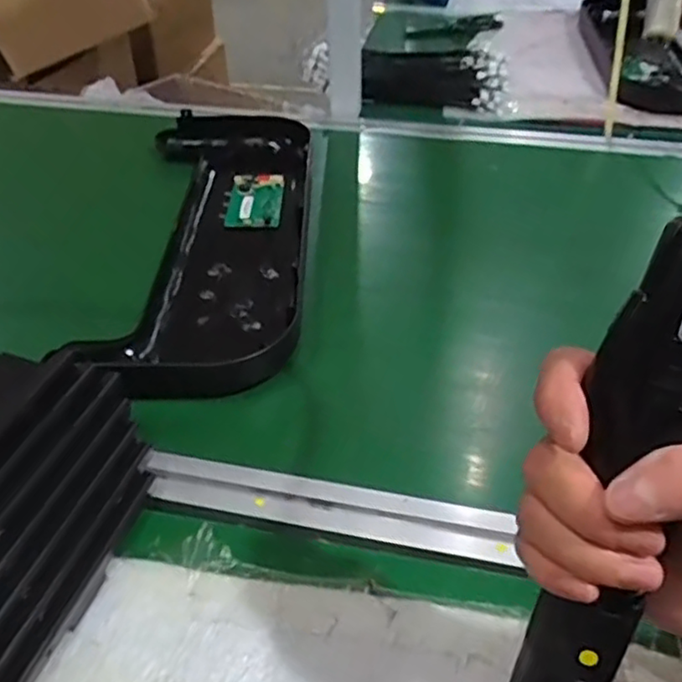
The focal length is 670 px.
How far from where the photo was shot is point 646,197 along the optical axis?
805 mm

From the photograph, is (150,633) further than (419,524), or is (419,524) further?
(419,524)

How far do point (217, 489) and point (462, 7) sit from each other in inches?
53.44

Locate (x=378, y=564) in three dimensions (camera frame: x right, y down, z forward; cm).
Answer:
(2.4, 14.5, 43.5)

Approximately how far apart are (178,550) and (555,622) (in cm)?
27.1

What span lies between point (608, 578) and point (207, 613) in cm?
26.2

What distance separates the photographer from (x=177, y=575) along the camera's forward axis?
1.394 ft

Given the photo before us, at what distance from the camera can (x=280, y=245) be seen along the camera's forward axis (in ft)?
2.38

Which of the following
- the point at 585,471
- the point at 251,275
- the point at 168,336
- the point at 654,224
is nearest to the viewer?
the point at 585,471

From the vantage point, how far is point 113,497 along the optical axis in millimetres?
428

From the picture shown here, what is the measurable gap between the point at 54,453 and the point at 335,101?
2.472 ft

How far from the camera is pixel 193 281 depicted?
667mm

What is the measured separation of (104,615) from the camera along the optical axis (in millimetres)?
403

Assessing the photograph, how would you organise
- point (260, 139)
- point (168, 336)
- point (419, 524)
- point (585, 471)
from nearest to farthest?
1. point (585, 471)
2. point (419, 524)
3. point (168, 336)
4. point (260, 139)

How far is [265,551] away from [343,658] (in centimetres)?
9.1

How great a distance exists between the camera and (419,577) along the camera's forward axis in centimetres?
43.0

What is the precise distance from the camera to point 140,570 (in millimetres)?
430

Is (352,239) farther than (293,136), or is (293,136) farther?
(293,136)

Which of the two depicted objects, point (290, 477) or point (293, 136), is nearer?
point (290, 477)

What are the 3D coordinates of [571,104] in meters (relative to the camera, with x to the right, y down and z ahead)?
(0.326, -0.334, 0.945)

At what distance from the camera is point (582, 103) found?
94.4 centimetres

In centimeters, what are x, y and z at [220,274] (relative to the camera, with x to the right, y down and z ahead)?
(-12.1, -6.7, 67.4)

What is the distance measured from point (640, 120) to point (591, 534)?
872 millimetres
